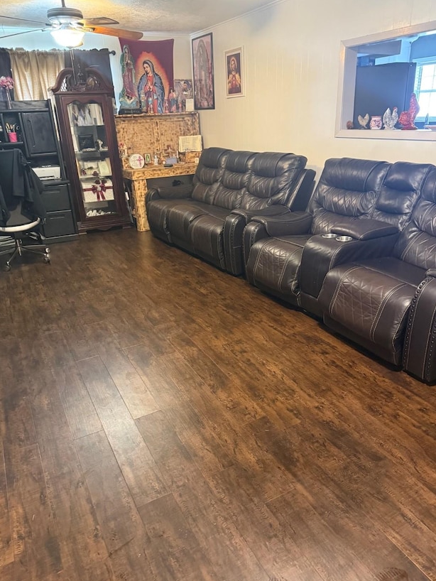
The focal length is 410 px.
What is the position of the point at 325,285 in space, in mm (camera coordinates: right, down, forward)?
(710, -35, 2738)

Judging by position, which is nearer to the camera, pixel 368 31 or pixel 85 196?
pixel 368 31

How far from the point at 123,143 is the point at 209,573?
5.32m

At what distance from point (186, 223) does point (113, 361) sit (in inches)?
83.7

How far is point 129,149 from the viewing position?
572cm

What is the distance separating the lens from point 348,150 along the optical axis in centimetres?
378

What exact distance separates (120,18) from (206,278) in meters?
3.15

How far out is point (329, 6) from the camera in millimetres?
3623

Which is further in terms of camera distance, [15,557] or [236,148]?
[236,148]

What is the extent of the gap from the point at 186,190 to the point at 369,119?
245cm

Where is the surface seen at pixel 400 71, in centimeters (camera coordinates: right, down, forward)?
(164, -197, 373)

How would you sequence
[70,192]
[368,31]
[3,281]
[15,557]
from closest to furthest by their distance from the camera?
[15,557] < [368,31] < [3,281] < [70,192]

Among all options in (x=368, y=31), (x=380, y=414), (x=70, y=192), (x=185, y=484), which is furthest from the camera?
(x=70, y=192)

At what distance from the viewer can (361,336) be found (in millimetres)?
2534

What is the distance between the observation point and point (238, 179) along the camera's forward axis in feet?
15.0

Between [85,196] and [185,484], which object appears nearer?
[185,484]

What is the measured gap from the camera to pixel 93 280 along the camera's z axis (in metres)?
4.01

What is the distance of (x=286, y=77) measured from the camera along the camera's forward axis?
14.0ft

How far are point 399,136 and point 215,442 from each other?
2751mm

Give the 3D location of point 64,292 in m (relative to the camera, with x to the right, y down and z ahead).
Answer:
(-1.40, 0.02, 3.76)

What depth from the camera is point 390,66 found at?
3.72 meters

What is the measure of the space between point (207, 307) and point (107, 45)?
13.8ft

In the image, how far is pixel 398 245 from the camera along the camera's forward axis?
2.96 m
